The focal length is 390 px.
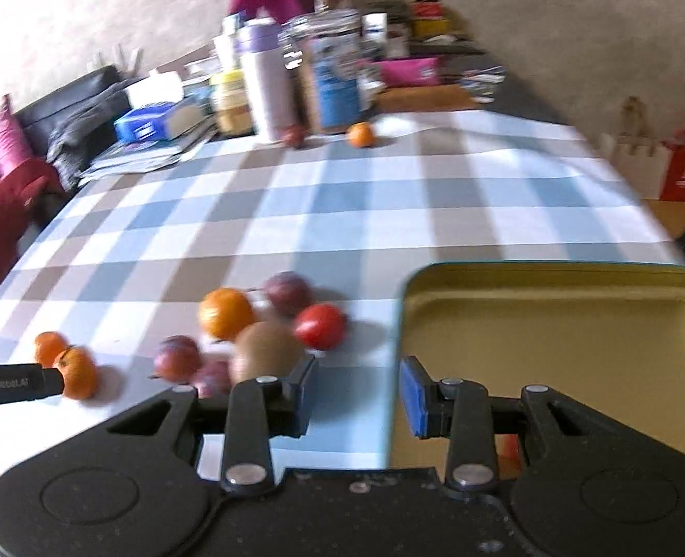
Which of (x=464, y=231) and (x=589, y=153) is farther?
(x=589, y=153)

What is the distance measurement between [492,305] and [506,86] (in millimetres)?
658

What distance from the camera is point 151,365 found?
0.945 feet

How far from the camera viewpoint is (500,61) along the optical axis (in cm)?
139.1

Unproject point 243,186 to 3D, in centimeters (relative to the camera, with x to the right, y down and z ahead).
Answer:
(-13.1, -12.1, 48.9)

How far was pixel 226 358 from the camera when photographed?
0.940 feet

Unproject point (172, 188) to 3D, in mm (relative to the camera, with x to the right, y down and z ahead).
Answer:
(-254, -132, 524)

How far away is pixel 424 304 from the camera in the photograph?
0.952ft

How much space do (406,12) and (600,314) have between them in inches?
58.26

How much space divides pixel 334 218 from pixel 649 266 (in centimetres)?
31.3

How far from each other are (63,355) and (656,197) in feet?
7.617

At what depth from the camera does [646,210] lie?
350mm

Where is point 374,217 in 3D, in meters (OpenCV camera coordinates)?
(0.033, -0.063, 0.396)

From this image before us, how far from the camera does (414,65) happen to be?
681 mm

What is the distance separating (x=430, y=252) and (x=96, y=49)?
6.979ft

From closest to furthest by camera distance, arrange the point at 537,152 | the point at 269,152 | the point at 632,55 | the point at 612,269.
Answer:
1. the point at 612,269
2. the point at 537,152
3. the point at 269,152
4. the point at 632,55

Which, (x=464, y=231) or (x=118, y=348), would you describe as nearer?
(x=118, y=348)

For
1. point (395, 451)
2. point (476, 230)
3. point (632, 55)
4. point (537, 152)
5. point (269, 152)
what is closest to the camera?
point (395, 451)

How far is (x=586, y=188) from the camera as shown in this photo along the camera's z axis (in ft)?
1.293

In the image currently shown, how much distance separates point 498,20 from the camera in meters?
1.267

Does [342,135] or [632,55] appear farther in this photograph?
[632,55]

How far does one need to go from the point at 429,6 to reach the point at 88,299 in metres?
1.522

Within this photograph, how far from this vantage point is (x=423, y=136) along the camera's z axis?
0.523 metres
